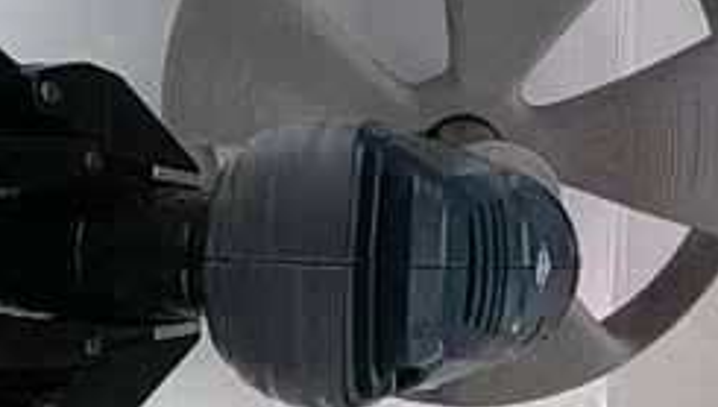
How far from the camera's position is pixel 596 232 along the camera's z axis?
0.41 metres

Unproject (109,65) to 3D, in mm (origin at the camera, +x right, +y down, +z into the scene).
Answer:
(-134, -75, 377)

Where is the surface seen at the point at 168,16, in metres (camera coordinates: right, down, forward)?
(-0.100, -0.100, 0.366)

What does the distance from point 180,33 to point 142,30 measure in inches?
3.22

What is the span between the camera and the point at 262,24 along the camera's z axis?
28.5cm

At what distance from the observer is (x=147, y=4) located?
364mm

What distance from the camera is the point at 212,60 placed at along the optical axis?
29.4cm

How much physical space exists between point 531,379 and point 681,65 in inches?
7.14

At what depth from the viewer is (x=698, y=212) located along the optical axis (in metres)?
0.28

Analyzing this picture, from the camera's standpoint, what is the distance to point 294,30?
285 mm

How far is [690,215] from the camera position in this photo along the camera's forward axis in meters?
0.28

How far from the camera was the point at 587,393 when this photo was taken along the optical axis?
45.2 centimetres

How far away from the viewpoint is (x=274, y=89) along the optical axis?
0.29 metres

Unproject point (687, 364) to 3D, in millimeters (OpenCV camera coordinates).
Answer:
(643, 315, 1142)

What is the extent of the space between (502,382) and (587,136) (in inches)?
5.70

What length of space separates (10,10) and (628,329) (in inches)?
14.64

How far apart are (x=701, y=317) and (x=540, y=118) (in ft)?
3.32

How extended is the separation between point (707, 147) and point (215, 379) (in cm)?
34.3

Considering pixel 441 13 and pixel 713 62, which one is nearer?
pixel 713 62
